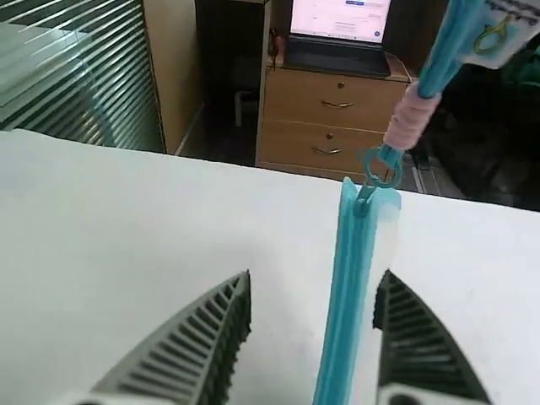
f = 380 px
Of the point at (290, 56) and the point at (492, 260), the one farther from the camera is the point at (290, 56).
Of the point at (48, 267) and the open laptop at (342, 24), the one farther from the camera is the open laptop at (342, 24).
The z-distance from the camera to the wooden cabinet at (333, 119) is 1.45 metres.
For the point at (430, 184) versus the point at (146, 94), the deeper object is the point at (430, 184).
